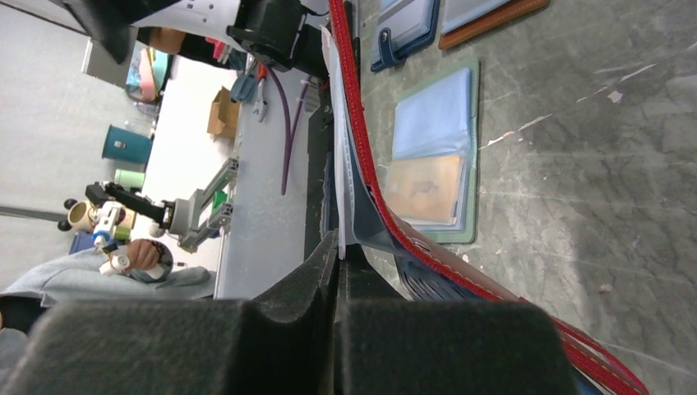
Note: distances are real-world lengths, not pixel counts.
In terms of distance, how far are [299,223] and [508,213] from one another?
0.331 metres

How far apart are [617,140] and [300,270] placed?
0.203 metres

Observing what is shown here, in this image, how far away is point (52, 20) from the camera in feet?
7.966

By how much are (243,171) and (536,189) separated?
71.2 centimetres

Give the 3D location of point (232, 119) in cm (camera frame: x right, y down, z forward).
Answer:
(-93.8, -58.1, 272.1)

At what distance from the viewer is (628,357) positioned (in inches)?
6.98

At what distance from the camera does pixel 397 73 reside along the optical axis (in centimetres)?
40.3

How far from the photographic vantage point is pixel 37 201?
7.408 ft

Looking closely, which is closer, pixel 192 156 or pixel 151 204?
pixel 151 204

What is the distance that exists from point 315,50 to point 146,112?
9.022 feet

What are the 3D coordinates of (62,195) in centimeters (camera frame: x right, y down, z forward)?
(-193.3, -0.3, 232.8)

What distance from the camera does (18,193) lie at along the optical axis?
87.10 inches

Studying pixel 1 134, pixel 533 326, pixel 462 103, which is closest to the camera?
pixel 533 326

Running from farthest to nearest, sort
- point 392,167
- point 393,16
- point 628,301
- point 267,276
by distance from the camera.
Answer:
point 267,276
point 393,16
point 392,167
point 628,301

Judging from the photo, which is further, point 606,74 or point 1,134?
point 1,134

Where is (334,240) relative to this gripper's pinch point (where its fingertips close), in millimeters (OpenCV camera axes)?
(-2, -2, -18)

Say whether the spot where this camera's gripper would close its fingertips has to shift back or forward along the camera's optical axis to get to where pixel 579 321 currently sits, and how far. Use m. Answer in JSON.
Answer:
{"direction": "forward", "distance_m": 0.050}

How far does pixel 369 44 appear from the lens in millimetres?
468

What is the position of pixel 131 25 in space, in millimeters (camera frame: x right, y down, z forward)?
(-127, -97, 200)

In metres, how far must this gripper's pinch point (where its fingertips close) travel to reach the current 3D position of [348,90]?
0.071

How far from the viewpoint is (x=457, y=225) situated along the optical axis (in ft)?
0.904

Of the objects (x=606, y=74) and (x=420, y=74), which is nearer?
(x=606, y=74)

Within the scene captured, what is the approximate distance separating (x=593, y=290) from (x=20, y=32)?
3.343m

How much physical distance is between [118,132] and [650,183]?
2.987 m

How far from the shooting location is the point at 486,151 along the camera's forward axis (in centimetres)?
27.7

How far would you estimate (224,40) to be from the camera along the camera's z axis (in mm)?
457

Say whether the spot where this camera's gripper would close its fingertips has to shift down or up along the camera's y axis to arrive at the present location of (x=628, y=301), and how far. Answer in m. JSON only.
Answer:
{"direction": "down", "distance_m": 0.036}
